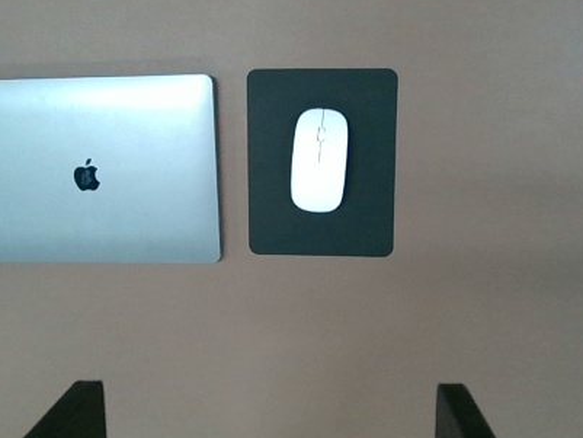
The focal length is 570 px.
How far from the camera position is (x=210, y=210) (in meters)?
0.642

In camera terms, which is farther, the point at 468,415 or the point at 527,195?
the point at 527,195

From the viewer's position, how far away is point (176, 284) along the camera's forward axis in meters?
0.673

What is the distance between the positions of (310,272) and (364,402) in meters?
0.173

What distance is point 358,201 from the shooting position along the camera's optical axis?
0.633m

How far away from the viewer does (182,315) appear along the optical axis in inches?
26.78

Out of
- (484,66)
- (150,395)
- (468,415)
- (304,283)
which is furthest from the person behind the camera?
(150,395)

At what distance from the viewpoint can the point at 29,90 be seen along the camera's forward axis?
0.635m

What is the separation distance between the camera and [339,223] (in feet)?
2.098

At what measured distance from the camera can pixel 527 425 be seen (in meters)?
0.670

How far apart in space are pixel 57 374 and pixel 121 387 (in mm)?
82

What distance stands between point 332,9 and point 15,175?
0.408 m

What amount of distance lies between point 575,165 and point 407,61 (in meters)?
0.215

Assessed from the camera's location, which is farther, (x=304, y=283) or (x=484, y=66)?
(x=304, y=283)

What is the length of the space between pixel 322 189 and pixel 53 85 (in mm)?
324

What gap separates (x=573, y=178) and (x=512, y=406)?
0.912 ft

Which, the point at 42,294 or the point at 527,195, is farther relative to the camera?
the point at 42,294

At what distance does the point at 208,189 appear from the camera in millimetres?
636

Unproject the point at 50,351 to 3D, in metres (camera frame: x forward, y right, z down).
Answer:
(0.706, -0.298, 0.163)

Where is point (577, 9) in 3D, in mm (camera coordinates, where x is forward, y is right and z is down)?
(570, 299, -219)

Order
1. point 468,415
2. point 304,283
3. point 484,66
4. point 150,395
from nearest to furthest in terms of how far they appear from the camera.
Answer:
point 468,415
point 484,66
point 304,283
point 150,395

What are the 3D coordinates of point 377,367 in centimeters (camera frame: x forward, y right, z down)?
(67.2, 10.2, 17.5)

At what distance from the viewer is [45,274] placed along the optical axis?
0.685m
